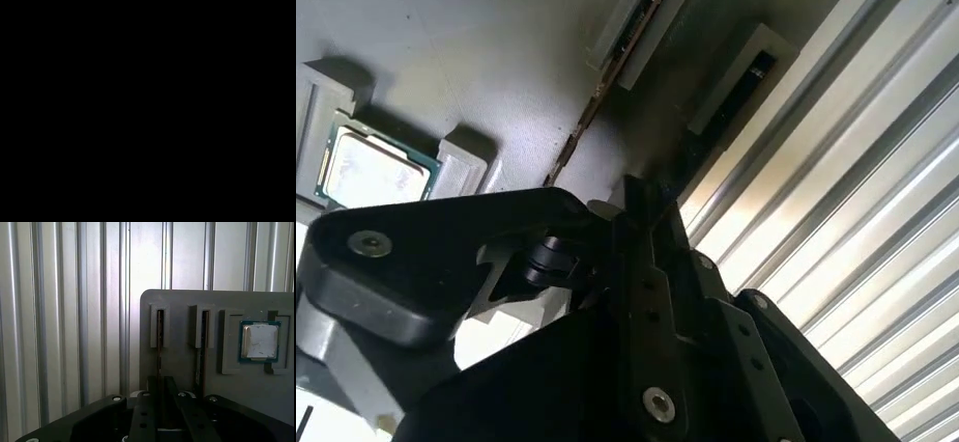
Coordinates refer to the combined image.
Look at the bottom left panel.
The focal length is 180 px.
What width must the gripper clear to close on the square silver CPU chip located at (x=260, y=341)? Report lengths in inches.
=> ~1.3 in.
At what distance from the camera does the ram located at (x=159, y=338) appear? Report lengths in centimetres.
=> ~15.3 cm.
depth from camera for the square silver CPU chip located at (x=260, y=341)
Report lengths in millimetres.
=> ~155 mm.
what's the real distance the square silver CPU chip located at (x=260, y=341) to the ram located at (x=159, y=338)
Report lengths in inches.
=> ~3.4 in.
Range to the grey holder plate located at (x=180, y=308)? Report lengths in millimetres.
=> ~161 mm.
